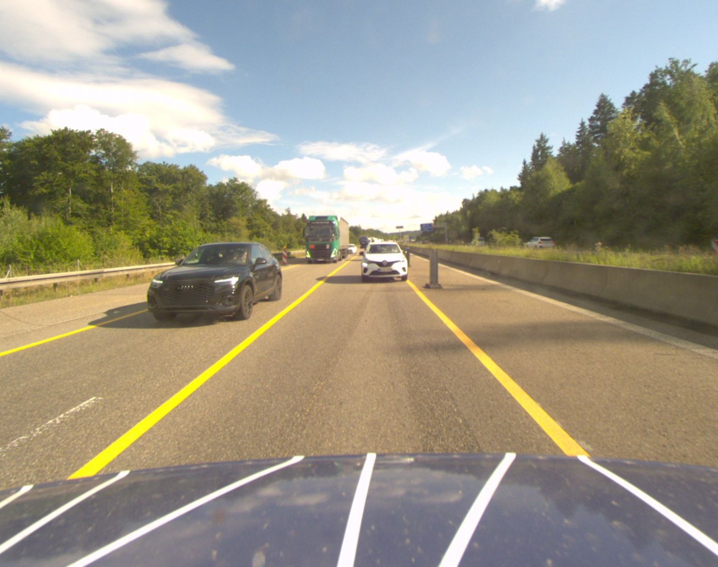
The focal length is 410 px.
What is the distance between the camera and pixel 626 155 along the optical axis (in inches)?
1634

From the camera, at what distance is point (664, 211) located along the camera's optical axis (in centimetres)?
3683

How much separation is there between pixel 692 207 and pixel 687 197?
3864 mm

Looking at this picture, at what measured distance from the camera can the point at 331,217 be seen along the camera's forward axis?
3248cm

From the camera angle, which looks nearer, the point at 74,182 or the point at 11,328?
the point at 11,328

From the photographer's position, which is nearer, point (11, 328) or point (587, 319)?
point (587, 319)

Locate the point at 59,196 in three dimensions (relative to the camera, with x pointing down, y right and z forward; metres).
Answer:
(-15.02, -50.80, 70.64)

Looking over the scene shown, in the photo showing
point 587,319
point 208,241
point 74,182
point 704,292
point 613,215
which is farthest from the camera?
point 74,182

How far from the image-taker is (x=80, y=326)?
9.19 m

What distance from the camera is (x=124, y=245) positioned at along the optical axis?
105 feet

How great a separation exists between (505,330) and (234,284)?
17.2 ft

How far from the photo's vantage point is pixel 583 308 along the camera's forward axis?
9.37 meters

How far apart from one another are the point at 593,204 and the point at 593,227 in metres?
2.96

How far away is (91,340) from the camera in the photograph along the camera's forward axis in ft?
25.5

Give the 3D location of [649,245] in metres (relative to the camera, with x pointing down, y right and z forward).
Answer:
(-3.82, 28.98, 39.86)

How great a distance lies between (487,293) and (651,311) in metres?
4.94

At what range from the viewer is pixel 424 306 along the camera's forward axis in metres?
10.6

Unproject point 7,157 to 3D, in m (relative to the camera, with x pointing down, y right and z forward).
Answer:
(-23.18, -63.81, 75.40)

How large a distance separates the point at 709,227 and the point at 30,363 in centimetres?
4279

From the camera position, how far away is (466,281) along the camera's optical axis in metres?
16.5

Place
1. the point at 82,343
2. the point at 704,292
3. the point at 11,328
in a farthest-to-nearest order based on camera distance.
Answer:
1. the point at 11,328
2. the point at 82,343
3. the point at 704,292

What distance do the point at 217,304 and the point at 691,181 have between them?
39.6 meters

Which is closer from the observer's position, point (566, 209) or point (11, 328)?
point (11, 328)
